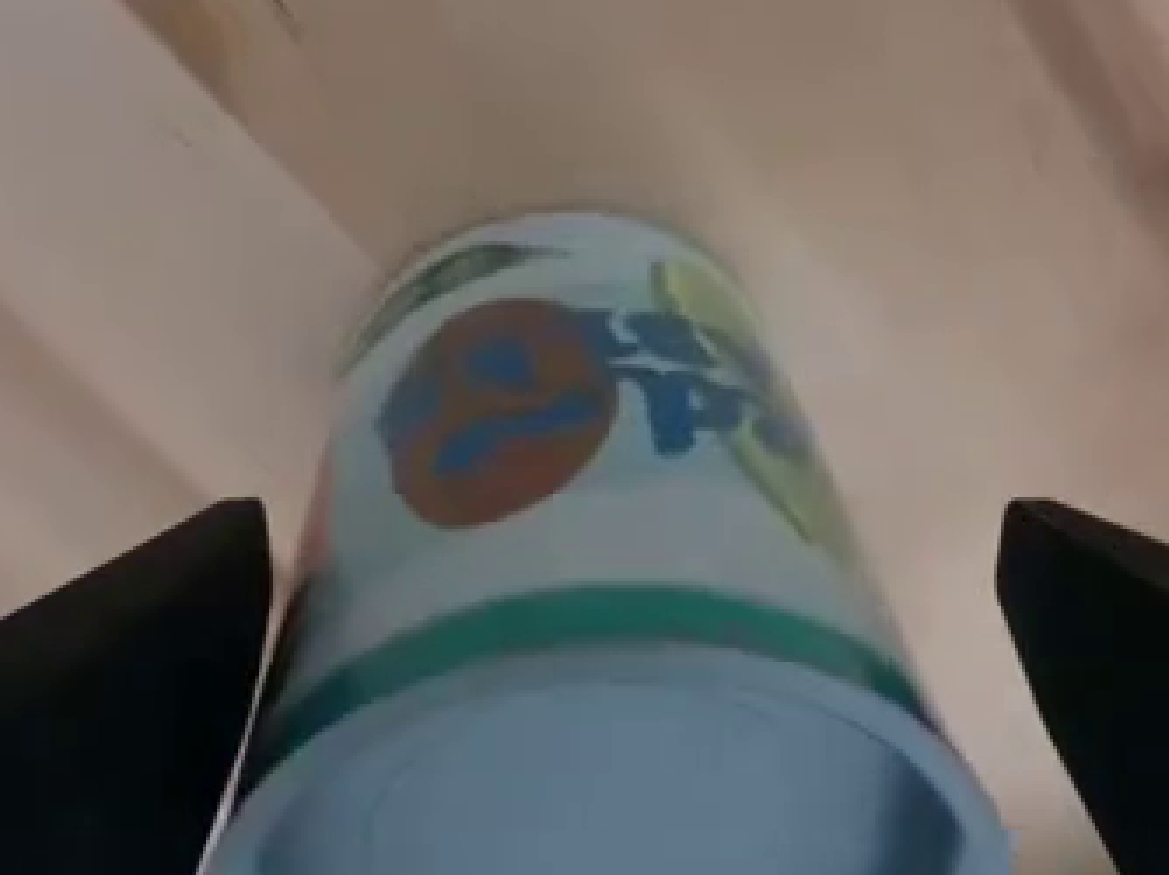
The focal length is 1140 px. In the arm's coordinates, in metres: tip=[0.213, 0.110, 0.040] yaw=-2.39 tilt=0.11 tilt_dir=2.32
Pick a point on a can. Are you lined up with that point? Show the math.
Can: pixel (572, 656)
Going straight down, the gripper lands at: (655, 538)
Offset right in the image ~ -0.008 m
Offset up in the image ~ 0.015 m (measured in the arm's xy plane; from this camera angle, the point appears below the landing spot)
Image right, in the arm's axes = (cos(yaw), sin(yaw)) = (cos(-2.39), sin(-2.39)) = (-0.731, -0.683)
Image up, in the arm's axes = (-sin(yaw), cos(yaw)) = (0.683, -0.731)
Move = offset right * image right + offset up * image up = -0.008 * (-0.731, -0.683) + 0.015 * (0.683, -0.731) = (0.016, -0.006) m
Target = tip + move = (0.213, 0.110) + (0.016, -0.006) = (0.229, 0.104) m
Length of the move = sqrt(0.016**2 + (-0.006)**2) = 0.017 m
Lined up (within 0.02 m)? 0.017 < 0.02, so yes
